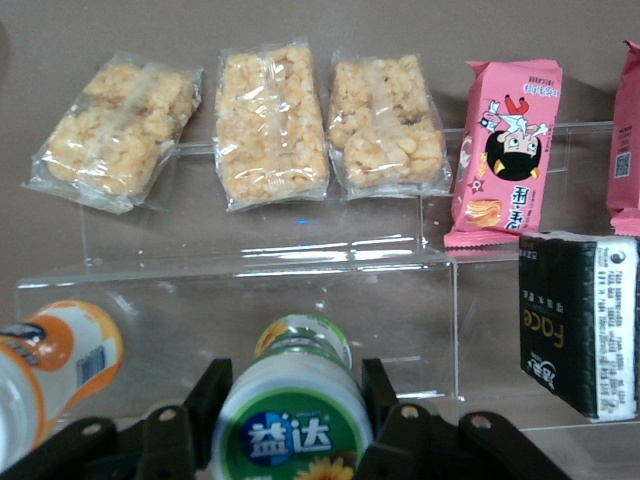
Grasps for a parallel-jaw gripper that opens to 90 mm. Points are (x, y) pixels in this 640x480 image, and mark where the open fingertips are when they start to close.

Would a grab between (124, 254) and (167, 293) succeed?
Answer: No

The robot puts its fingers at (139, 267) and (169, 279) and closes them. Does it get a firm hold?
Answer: No

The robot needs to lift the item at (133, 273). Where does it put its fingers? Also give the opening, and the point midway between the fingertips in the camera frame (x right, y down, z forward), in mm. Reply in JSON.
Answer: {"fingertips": [[146, 254], [149, 293]], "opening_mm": 30, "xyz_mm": [-131, 25, 285]}

